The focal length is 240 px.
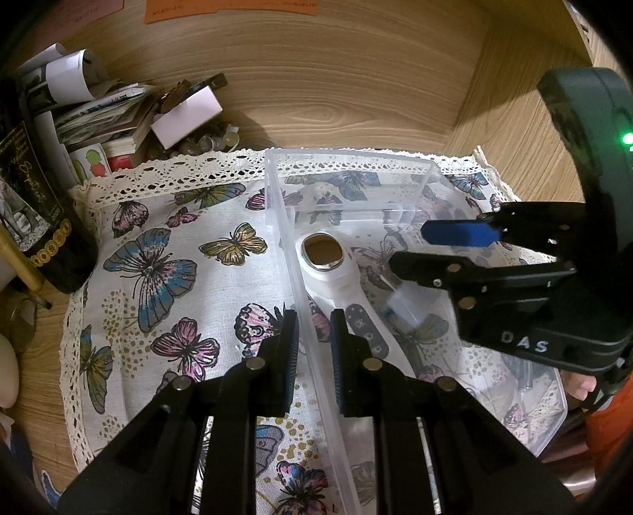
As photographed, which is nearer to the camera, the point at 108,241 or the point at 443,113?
the point at 108,241

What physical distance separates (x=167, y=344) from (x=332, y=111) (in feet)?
1.150

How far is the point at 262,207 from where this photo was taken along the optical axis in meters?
0.234

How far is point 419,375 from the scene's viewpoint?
15.6 cm

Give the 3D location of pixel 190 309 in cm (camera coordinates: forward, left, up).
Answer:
(15.7, 9.1, -3.9)

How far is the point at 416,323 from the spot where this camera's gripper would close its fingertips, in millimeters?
79

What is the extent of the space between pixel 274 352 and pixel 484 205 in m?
0.399

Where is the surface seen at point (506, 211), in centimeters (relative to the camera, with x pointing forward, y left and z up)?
(12.9, -13.3, 3.1)

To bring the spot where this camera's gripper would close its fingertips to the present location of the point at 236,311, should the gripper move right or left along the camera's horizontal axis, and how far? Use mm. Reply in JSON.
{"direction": "left", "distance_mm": 56}

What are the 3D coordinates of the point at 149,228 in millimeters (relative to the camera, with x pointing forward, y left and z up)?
(187, 155, 26)

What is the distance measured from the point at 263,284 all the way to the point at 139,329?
10.5cm

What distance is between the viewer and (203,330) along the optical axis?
0.491ft

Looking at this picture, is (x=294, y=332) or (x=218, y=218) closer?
(x=294, y=332)

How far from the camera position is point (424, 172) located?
8.38 inches

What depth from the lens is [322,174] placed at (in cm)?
19.5

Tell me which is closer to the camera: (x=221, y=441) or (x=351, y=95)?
(x=221, y=441)

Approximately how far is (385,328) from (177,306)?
0.489 feet

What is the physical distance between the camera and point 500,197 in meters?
0.328

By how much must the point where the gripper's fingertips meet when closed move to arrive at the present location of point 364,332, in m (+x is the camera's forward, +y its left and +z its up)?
(0.020, -0.032, -0.015)

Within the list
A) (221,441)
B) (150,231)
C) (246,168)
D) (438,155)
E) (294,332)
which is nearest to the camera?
(221,441)

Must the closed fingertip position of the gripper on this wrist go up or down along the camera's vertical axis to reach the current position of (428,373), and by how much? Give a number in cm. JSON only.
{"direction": "down", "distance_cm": 5.5}

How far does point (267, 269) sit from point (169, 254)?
0.087 metres

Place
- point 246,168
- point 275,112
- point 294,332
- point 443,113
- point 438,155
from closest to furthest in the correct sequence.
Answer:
point 294,332 → point 246,168 → point 275,112 → point 443,113 → point 438,155

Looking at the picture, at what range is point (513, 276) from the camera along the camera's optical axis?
79 mm

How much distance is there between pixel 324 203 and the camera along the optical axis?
0.223 m

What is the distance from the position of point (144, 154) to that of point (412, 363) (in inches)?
12.47

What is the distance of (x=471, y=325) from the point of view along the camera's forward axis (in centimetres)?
7.4
